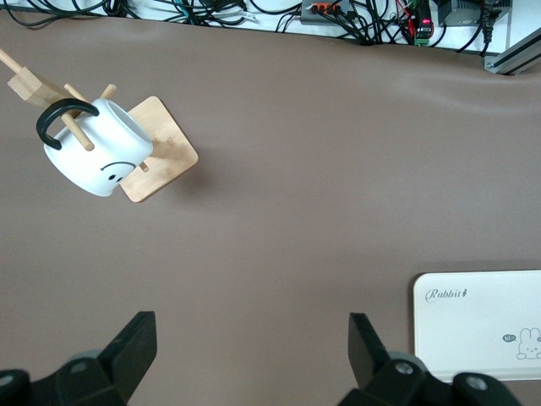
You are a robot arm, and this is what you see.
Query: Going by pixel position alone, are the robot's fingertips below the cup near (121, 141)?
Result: Yep
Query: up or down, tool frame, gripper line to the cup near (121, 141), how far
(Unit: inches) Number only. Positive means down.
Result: -5
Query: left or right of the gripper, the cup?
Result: left
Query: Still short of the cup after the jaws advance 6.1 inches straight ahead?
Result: Yep
